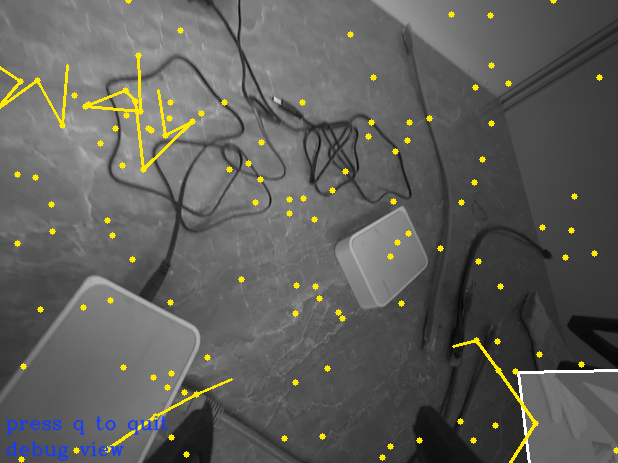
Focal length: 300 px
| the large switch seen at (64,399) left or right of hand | left |
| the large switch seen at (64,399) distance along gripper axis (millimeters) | 42 |
